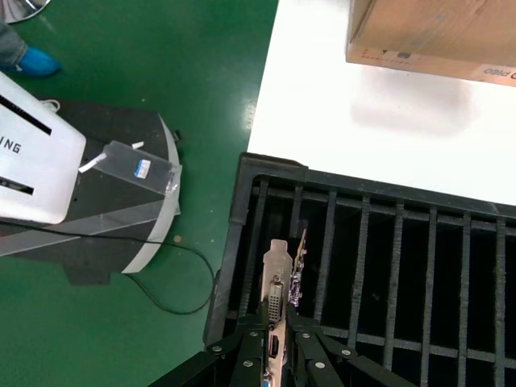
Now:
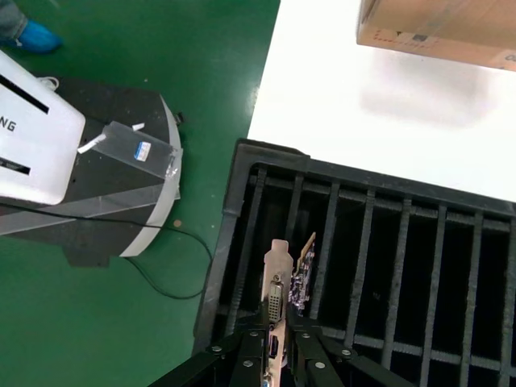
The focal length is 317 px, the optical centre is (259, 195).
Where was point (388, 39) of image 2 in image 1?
[375, 57]
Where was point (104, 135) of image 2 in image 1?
[104, 154]
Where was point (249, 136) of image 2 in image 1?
[249, 150]
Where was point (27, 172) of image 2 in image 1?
[30, 192]
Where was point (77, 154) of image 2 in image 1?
[78, 173]
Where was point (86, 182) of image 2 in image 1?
[87, 201]
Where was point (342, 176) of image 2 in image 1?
[338, 184]
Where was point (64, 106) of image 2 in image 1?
[66, 127]
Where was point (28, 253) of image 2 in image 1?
[28, 274]
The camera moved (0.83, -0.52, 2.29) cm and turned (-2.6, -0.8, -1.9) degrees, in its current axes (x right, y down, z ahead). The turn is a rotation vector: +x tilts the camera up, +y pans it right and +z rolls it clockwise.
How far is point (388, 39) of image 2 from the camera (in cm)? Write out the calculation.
Match in image 1: (375, 57)
Lens distortion: small
Corrected for the turn = (375, 57) rotated by (2.6, 0.8, 1.9) degrees = (387, 43)
Parallax in y = 43 - 39 = 4 px, too small to triangulate
Depth ≈ 48.6 cm
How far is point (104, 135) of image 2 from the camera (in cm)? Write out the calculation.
Match in image 1: (104, 154)
Lens distortion: small
Corrected for the turn = (104, 154) rotated by (2.6, 0.8, 1.9) degrees = (110, 135)
Parallax in x = 110 - 104 = 6 px, too small to triangulate
Depth ≈ 90.4 cm
